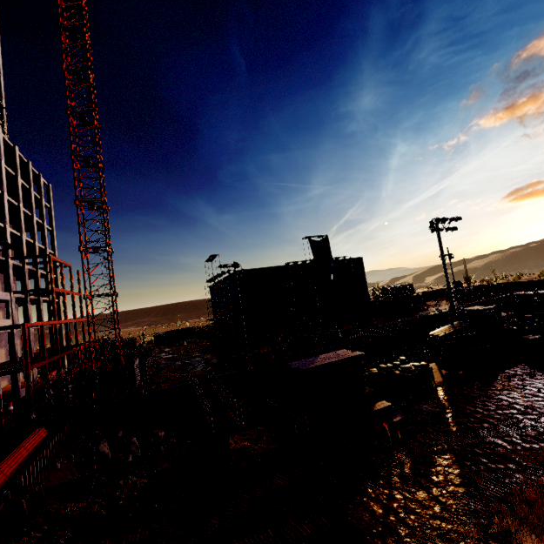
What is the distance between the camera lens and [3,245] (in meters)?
12.9

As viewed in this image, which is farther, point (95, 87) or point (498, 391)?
point (95, 87)

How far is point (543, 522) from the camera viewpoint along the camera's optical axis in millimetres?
7220

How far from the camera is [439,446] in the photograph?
11.1 meters

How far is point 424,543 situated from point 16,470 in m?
19.4

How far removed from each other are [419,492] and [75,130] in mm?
42856

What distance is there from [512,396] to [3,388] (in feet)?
169

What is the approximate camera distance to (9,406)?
22568mm

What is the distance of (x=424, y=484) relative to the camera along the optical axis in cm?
936

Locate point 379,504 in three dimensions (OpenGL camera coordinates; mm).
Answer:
(3457, -7429, -8815)

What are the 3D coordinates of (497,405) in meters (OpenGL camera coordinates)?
(11.32, -6.70, -13.83)

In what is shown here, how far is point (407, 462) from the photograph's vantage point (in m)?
10.5

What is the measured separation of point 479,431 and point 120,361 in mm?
29648

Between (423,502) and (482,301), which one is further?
(482,301)

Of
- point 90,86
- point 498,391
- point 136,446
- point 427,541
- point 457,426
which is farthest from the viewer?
point 90,86

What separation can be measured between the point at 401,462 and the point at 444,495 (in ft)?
6.27

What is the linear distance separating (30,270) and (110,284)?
62.3 feet

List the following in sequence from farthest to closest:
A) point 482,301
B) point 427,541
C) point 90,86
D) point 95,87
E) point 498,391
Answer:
point 482,301 > point 95,87 > point 90,86 > point 498,391 > point 427,541

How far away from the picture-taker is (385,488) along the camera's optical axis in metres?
9.44

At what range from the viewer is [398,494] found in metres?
9.08

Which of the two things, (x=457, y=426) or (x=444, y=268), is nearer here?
(x=457, y=426)

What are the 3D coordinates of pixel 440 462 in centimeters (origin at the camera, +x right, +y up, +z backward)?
(632, -713, -1030)

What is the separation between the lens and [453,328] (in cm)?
1744
